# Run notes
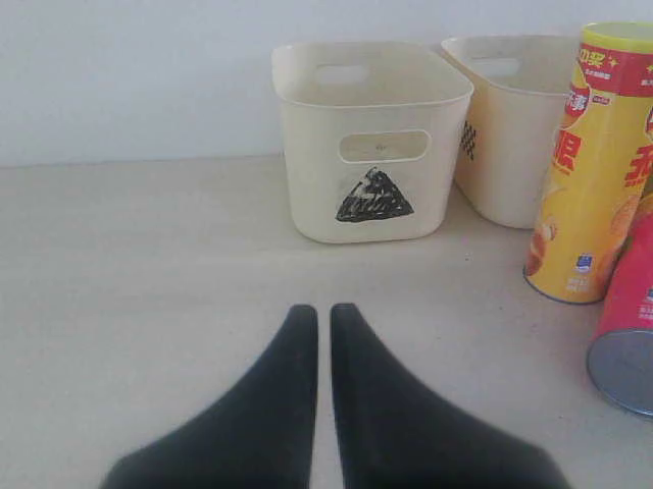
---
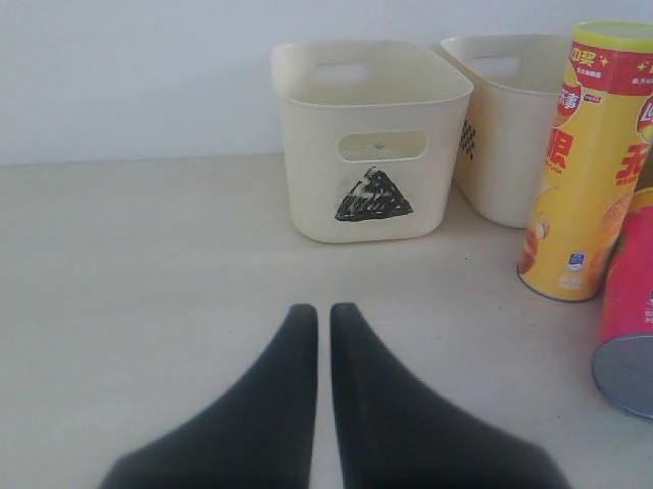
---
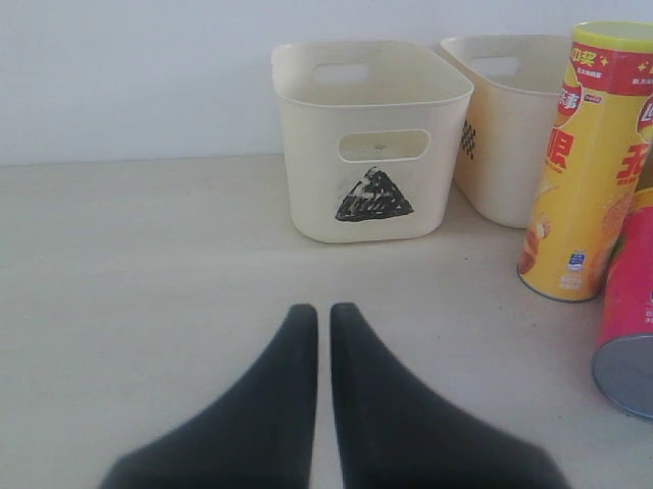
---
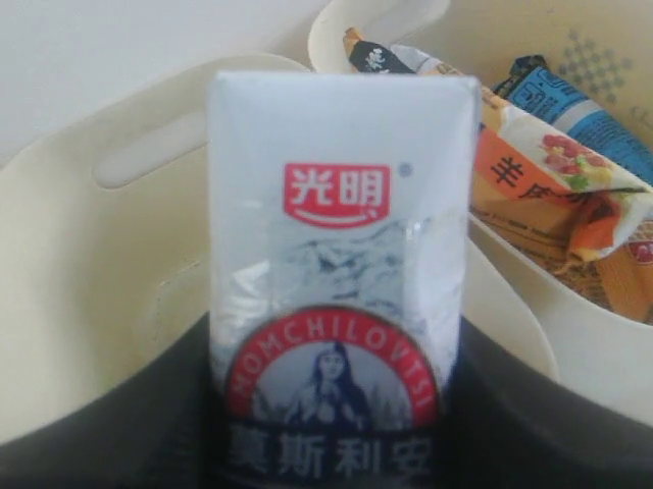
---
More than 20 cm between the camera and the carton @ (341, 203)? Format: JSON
{"result": false}
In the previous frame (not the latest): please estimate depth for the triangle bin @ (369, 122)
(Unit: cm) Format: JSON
{"result_cm": 40.9}
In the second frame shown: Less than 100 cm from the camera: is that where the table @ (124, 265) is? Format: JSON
{"result": true}
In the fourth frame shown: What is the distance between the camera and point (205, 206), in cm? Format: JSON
{"result_cm": 33.7}
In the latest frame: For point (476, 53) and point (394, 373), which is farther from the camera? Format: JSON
{"result": "point (476, 53)"}
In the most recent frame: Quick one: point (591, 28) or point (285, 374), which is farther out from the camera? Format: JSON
{"result": "point (591, 28)"}
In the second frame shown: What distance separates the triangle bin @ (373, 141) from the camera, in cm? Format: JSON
{"result_cm": 65.8}
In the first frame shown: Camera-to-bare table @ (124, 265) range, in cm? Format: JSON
{"result_cm": 45.8}
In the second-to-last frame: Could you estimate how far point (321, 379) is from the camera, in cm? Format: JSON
{"result_cm": 11.1}
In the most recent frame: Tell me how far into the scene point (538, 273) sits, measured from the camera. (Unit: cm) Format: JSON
{"result_cm": 17.1}
